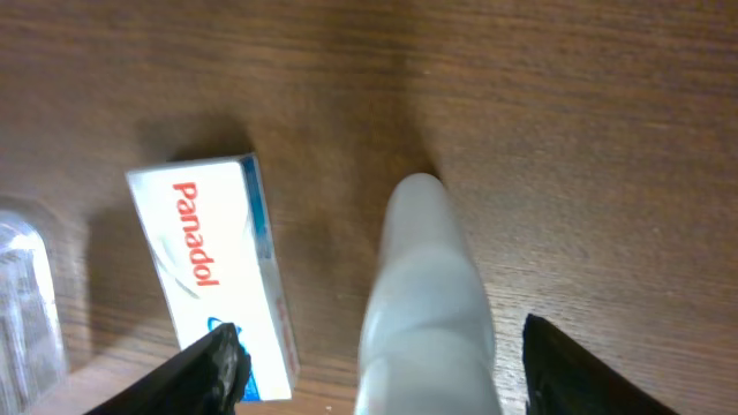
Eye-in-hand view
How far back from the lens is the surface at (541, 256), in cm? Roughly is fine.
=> 18 centimeters.
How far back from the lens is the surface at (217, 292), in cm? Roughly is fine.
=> 17 centimeters.
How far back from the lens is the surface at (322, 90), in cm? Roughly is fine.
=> 16 centimeters.
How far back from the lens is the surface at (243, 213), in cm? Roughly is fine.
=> 16 centimeters.
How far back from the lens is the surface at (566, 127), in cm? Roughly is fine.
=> 16 centimeters.
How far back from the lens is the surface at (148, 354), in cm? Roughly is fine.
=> 22 centimeters.
